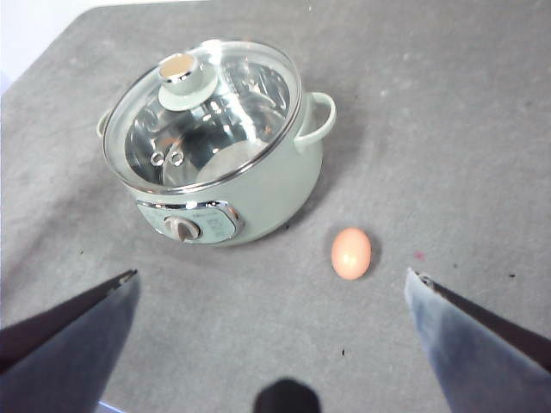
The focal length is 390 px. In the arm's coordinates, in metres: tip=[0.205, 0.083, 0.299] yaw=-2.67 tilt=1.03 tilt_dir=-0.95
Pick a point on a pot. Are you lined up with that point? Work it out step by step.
Pot: pixel (258, 198)
Going straight down, the gripper lands: below the image
Error right in the image ≈ -0.070 m
Error up in the image ≈ 0.193 m
Image right, in the arm's axes = (cos(yaw), sin(yaw)) = (cos(-2.67), sin(-2.67)) = (-0.891, -0.454)
Image up, in the arm's axes = (-sin(yaw), cos(yaw)) = (0.454, -0.891)
Move = error right × image right + error up × image up = -0.070 × (-0.891, -0.454) + 0.193 × (0.454, -0.891) = (0.150, -0.140) m
Target = tip + move = (0.205, 0.083) + (0.150, -0.140) = (0.355, -0.057) m
Length of the move = √(0.150² + (-0.140)²) = 0.205 m
Lined up (within 0.02 m)? 0.205 ≥ 0.02, so no
